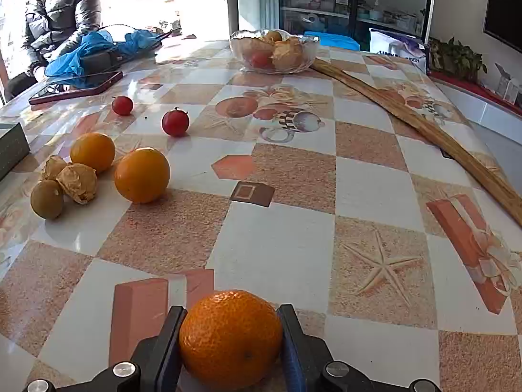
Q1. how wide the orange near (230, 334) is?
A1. 3.5 cm.

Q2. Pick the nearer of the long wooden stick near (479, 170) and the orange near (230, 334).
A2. The orange.

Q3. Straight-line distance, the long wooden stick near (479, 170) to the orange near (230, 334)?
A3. 24.6 cm.

